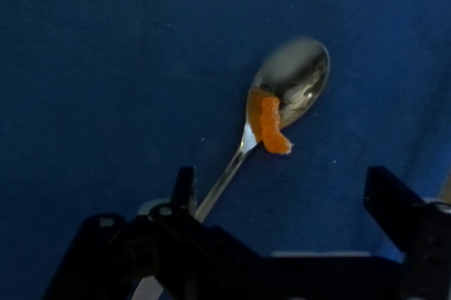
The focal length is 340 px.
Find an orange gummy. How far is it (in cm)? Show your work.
Position in the image: (278, 145)
Edges: (264, 97), (279, 154)
Size in pixels = sqrt((279 - 264)^2 + (154 - 97)^2) = 59 px
Actual size ≈ 3.3 cm
Depth = focal length * actual size / size in pixels = 340 * 3.3 / 59 = 19.0 cm
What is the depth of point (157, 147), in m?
0.190
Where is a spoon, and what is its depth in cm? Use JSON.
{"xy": [293, 73], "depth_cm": 18.4}
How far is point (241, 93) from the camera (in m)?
0.188
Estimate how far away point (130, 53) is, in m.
0.183
